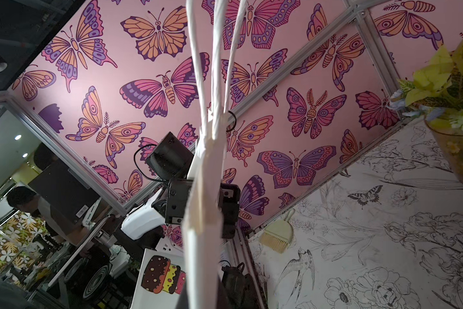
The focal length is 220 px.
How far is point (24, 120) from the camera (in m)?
0.738
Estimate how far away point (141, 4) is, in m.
0.670
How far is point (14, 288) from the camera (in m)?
2.142
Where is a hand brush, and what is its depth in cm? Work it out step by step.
Location: (276, 236)
Endpoints: (270, 248), (293, 208)
Apparent span = √((293 − 270)² + (248 − 208)²) = 46 px
Real span ≈ 15.6 cm
Depth = focal length × real span / apparent span = 220 × 15.6 / 46 = 74.6 cm
